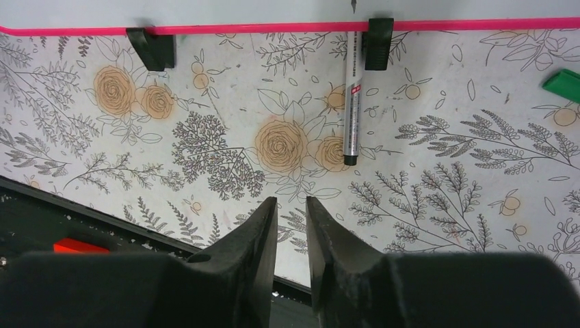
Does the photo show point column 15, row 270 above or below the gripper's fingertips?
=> Below.
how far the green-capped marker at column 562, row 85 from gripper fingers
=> 16.7 centimetres.
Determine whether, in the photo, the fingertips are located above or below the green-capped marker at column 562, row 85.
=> Below.
